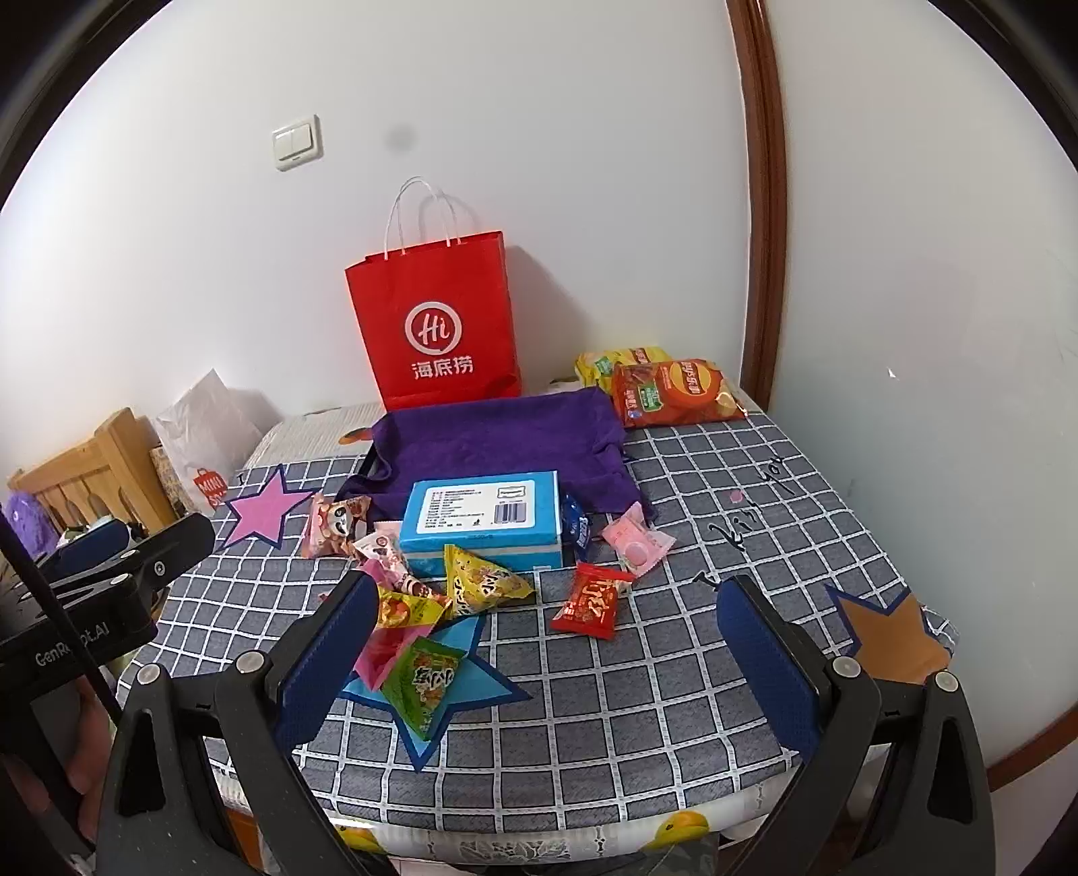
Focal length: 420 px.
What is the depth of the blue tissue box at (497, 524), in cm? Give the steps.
True size ≈ 15.5 cm
Edge pixels: (401, 532), (560, 519)
Apparent size = √((560 - 401)² + (532 - 519)²) = 160 px
Distance = focal length · true size / apparent size = 420 · 15.5 / 160 = 40.7 cm
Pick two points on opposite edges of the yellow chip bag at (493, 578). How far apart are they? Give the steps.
True size ≈ 6.8 cm
Edge pixels: (447, 581), (521, 577)
Apparent size = √((521 - 447)² + (581 - 577)²) = 74 px
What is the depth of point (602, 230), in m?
0.62
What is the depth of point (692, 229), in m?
0.62
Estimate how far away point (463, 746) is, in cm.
25.8
